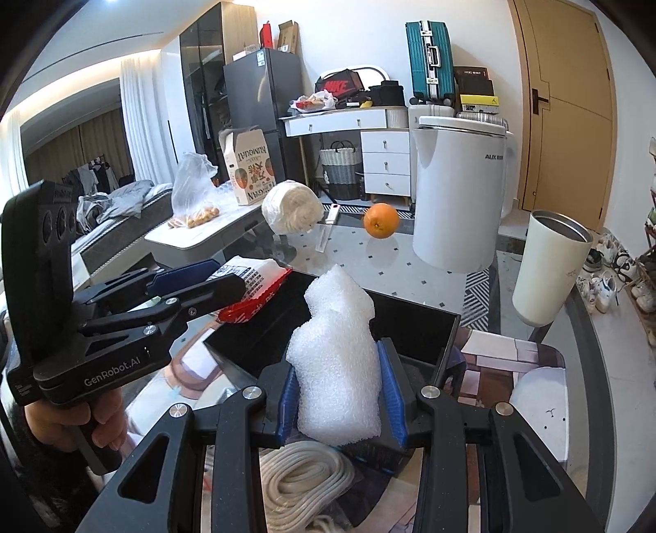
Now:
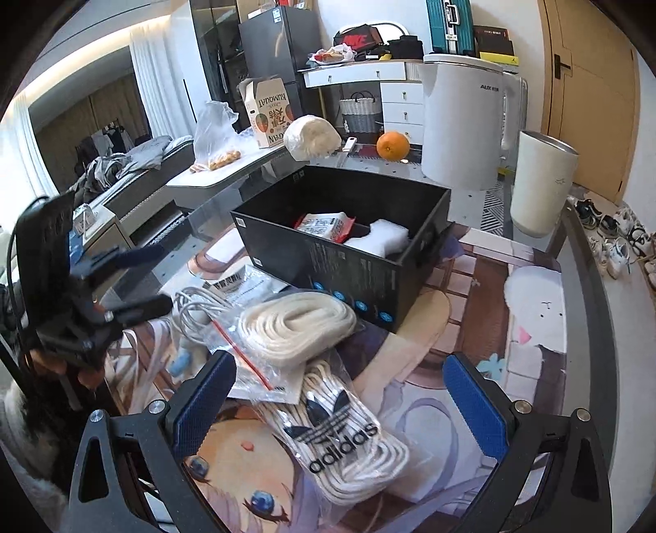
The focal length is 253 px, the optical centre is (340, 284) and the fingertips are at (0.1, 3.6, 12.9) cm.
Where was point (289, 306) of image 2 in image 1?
[283, 464]
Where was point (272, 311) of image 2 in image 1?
[266, 472]
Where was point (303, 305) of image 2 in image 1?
[298, 462]
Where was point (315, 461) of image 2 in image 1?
out of view
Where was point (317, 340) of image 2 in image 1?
[317, 508]
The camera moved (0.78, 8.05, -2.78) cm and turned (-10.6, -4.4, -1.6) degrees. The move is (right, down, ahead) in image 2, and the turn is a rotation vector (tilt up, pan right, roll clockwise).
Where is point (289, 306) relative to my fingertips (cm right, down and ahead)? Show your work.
In image 1: (283, 464)
Lens distortion: too large to triangulate
Depth ≈ 18.6 cm
Right of the camera = (x − centre x) × depth / focal length = (289 − 340) × 18.6 / 253 = -3.7 cm
Down from the camera = (y − centre y) × depth / focal length = (306 − 284) × 18.6 / 253 = 1.6 cm
From the fingertips = (right, down, depth) − fingertips = (-3.7, 1.6, 18.6) − (0.1, 3.6, 12.9) = (-3.8, -2.0, 5.7) cm
Is that point where the fingertips would close? no
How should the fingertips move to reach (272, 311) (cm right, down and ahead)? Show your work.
In image 1: (266, 472)
Lens distortion: too large to triangulate
Depth ≈ 17.5 cm
Right of the camera ≈ -4.8 cm
Down from the camera ≈ 2.0 cm
From the fingertips = (right, down, depth) − fingertips = (-4.8, 2.0, 17.5) − (0.1, 3.6, 12.9) = (-4.9, -1.6, 4.6) cm
Is that point where the fingertips would close? no
